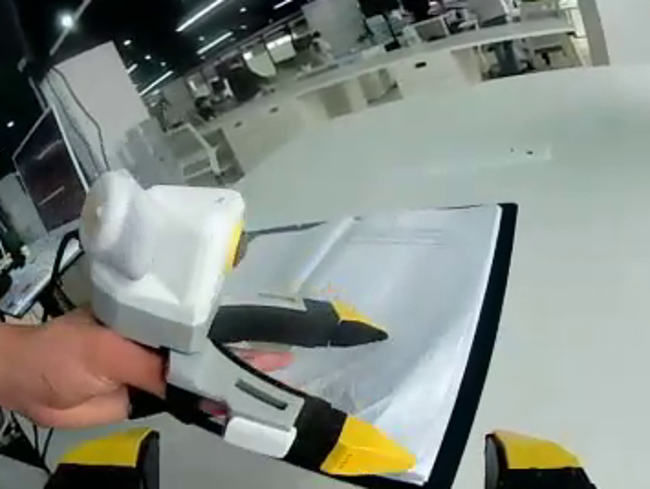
**I want to know how far the spot at column 612, row 116 is from the camera. I need it in cm. Return JSON.**
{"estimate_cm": 47.9}

**the depth at the spot at column 506, row 334, in cm? Return JSON.**
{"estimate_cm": 25.1}

**Based on this photo, what's the distance between the spot at column 368, row 130 and the spot at column 568, row 171, in cm? Return JSON.**
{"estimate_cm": 56.3}

**What depth does the camera see the spot at column 568, row 171 at, in cm? Return JSON.**
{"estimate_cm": 39.7}

